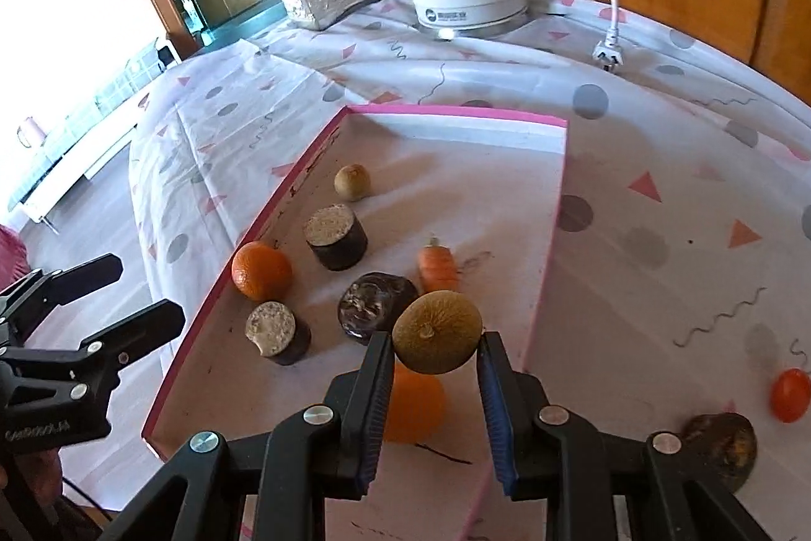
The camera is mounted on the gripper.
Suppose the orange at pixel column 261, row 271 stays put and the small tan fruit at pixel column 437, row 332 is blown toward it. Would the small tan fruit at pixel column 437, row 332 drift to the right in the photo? no
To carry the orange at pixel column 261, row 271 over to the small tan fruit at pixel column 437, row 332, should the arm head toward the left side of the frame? no
